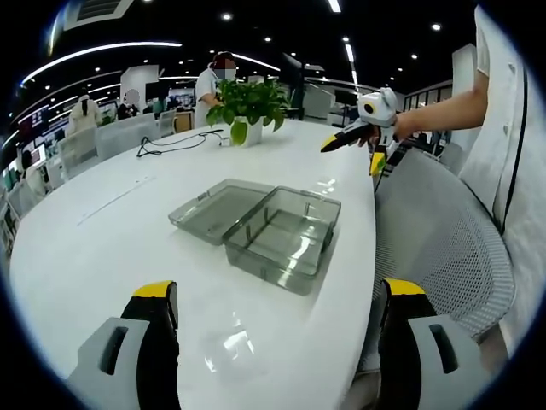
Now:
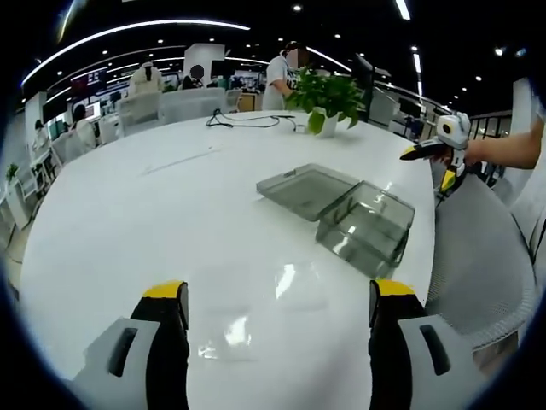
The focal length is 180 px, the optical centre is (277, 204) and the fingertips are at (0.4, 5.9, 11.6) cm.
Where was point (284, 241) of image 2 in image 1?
[198, 270]
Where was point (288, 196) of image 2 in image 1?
[200, 222]
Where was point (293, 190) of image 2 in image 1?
[208, 213]
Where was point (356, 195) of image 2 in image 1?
[272, 203]
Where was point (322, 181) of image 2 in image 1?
[240, 195]
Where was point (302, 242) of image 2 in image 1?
[215, 268]
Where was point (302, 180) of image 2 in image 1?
[220, 199]
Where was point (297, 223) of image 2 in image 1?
[209, 249]
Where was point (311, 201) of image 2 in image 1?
[218, 223]
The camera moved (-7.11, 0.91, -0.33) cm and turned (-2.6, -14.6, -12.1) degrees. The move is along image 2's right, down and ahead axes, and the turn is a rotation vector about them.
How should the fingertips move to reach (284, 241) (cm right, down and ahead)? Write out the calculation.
Same point in image 1: (198, 270)
Lens distortion: too large to triangulate
Depth by eye ≈ 23.6 cm
Right of the camera = (x − centre x) × depth ÷ focal length = (284 − 277) × 23.6 ÷ 180 = 0.9 cm
Down from the camera = (y − centre y) × depth ÷ focal length = (241 − 204) × 23.6 ÷ 180 = 4.9 cm
From the fingertips = (right, down, depth) − fingertips = (0.9, 4.9, 23.6) − (0.4, 5.9, 11.6) = (0.5, -1.0, 12.0) cm
Between the fingers? no
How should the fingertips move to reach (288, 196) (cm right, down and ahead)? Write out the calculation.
Same point in image 1: (200, 222)
Lens distortion: too large to triangulate
Depth by eye ≈ 27.6 cm
Right of the camera = (x − centre x) × depth ÷ focal length = (288 − 277) × 27.6 ÷ 180 = 1.7 cm
Down from the camera = (y − centre y) × depth ÷ focal length = (196 − 204) × 27.6 ÷ 180 = -1.2 cm
From the fingertips = (right, down, depth) − fingertips = (1.7, -1.2, 27.6) − (0.4, 5.9, 11.6) = (1.3, -7.1, 16.0) cm
Between the fingers? no
